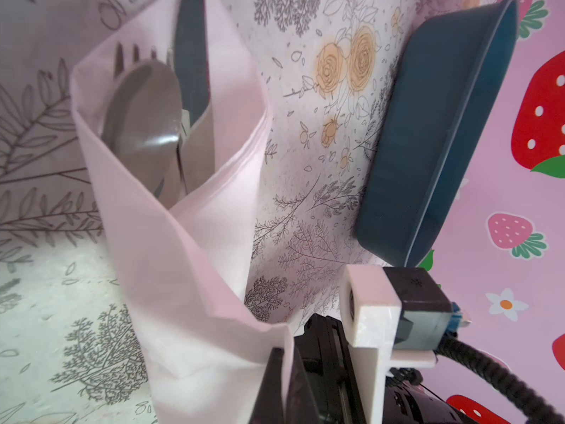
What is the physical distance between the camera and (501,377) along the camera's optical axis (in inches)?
4.06

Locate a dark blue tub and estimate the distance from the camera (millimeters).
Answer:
(433,128), 200 millimeters

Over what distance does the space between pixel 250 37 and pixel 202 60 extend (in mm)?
29

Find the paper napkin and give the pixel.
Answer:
(183,264)

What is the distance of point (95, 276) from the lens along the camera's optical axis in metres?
0.100

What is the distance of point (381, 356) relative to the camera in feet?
0.376

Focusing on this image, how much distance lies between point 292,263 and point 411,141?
14.8 cm

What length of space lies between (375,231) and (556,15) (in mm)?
486

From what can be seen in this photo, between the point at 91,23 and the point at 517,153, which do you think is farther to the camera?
the point at 517,153

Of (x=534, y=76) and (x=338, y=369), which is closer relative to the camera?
(x=338, y=369)

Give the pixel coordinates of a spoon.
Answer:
(147, 121)

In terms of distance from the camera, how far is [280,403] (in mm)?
64

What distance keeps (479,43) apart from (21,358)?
0.305m

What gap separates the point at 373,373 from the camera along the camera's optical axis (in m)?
0.122

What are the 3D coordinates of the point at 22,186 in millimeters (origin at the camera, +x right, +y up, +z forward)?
(-83, 8, 77)

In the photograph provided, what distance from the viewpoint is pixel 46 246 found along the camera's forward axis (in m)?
0.085

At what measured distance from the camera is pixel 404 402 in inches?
6.54

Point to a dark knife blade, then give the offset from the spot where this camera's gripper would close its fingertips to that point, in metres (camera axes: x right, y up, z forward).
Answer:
[191,55], offset (-0.037, 0.114, 0.008)

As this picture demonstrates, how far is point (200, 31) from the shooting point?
0.099 metres

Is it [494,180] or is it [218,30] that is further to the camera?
[494,180]

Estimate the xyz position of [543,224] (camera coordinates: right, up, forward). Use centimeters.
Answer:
(47.3, -2.2, 42.3)
